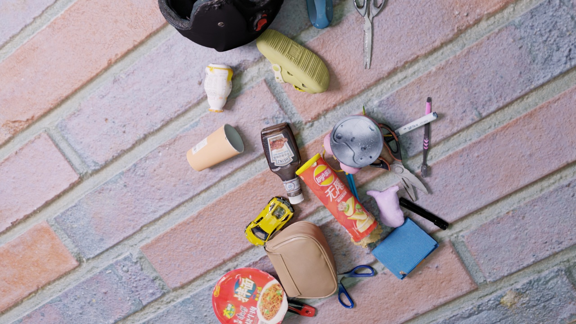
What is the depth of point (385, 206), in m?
0.97
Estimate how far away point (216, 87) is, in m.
0.92
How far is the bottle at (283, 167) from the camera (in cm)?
99.0
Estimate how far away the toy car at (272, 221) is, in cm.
103.5
